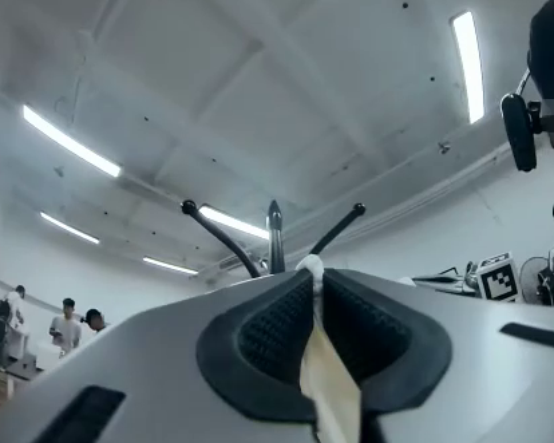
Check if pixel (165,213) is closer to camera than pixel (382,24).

Nope.

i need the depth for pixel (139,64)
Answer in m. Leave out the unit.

1.68

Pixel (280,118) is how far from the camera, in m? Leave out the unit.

2.39

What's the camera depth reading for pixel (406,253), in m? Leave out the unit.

2.77

